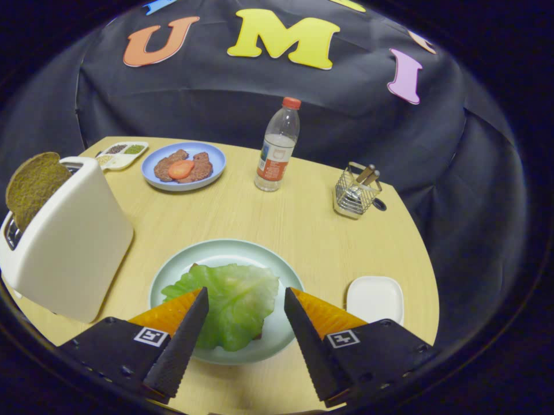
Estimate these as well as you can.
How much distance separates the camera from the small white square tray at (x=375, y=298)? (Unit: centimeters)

26.0 centimeters.

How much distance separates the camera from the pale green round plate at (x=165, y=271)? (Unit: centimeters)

20.2 centimeters.

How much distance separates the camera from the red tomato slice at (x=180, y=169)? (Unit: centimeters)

36.5 centimeters.

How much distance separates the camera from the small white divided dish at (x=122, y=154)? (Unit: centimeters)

35.7 centimeters.

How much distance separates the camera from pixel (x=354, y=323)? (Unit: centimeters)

8.0 centimeters.

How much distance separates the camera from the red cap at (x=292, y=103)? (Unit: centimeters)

27.6 centimeters.

